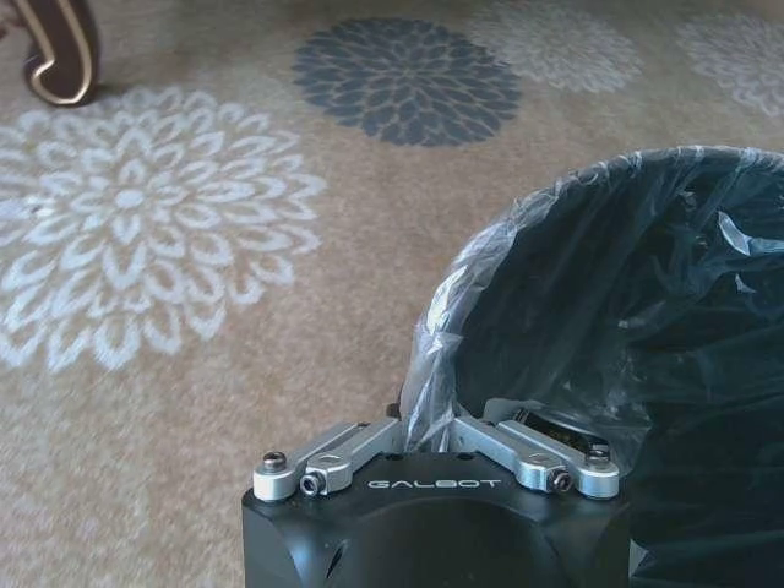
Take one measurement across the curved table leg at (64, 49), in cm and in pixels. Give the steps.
True span ≈ 8.1 cm
Edges: (30, 55), (98, 44)
Span in pixels = sqrt((98 - 30)^2 + (55 - 44)^2) = 69 px
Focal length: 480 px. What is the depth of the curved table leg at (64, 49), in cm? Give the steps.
Depth = focal length * true span / span in pixels = 480 * 8.1 / 69 = 56.3 cm
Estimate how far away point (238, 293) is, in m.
0.51
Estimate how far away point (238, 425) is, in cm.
42.9
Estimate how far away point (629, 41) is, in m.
0.96
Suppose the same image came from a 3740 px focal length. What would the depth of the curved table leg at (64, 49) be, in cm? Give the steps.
Depth = focal length * true span / span in pixels = 3740 * 8.1 / 69 = 439.0 cm
